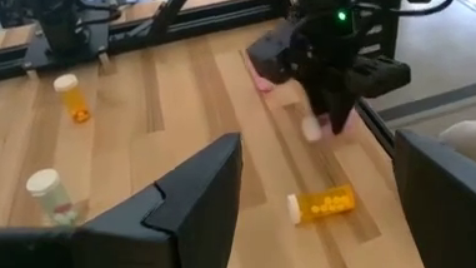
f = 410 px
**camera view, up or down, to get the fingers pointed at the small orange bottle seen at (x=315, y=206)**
down

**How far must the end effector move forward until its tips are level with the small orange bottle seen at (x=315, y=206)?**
about 22.6 cm

